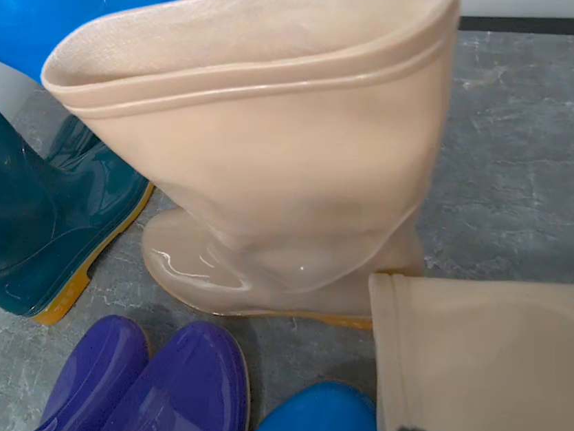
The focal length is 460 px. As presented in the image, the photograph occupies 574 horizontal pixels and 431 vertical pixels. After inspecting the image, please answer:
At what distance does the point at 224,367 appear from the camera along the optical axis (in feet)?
1.150

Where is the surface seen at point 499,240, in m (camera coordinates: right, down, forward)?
(0.146, 0.015, 0.390)

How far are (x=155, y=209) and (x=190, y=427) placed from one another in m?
0.227

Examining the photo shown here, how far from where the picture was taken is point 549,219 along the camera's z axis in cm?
39.0

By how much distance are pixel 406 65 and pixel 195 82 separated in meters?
0.072

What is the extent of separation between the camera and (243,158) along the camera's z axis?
206 millimetres

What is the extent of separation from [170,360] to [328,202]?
197 mm

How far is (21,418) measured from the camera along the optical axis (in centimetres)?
40.4

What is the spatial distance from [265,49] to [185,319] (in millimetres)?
295

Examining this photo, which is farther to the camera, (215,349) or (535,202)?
(535,202)

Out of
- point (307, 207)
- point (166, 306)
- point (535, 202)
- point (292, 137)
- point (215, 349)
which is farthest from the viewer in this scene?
point (166, 306)

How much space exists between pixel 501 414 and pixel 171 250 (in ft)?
0.834

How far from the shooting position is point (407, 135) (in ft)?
0.636

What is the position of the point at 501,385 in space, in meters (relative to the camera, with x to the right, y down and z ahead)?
(0.099, 0.077, 0.266)

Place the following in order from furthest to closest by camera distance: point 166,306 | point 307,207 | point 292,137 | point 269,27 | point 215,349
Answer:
1. point 166,306
2. point 215,349
3. point 307,207
4. point 292,137
5. point 269,27

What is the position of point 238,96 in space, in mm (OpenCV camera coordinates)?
(-20, -42, 174)

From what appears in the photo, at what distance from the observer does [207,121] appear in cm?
18.8

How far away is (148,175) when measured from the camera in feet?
0.768

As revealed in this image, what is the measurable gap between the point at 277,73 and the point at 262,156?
0.155 feet

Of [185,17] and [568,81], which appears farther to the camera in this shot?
[568,81]

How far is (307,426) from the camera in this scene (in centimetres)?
31.7

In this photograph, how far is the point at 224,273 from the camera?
14.84 inches

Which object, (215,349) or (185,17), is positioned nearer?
(185,17)
